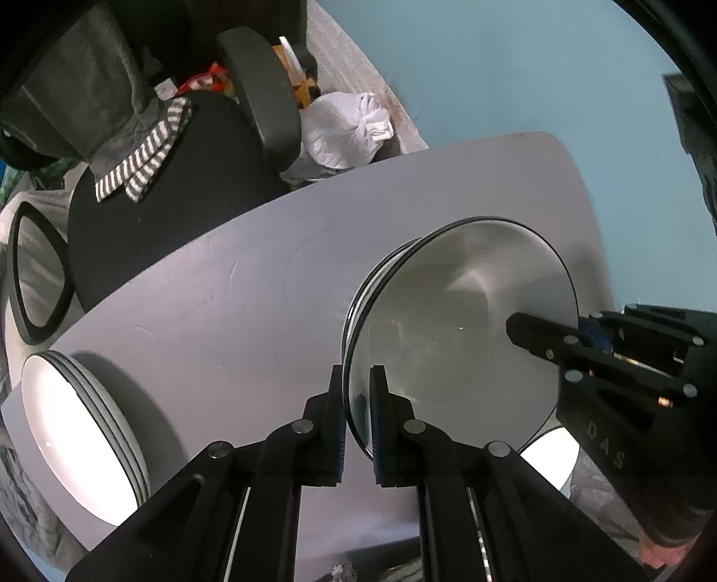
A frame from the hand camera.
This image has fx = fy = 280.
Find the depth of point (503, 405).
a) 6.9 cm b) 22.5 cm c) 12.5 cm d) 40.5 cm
c

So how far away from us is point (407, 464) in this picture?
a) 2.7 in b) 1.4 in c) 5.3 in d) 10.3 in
a

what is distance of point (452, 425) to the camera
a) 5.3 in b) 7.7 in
a

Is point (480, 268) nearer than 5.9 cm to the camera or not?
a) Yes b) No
b

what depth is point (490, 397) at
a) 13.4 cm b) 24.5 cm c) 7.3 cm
a

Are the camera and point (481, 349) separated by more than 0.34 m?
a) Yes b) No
b

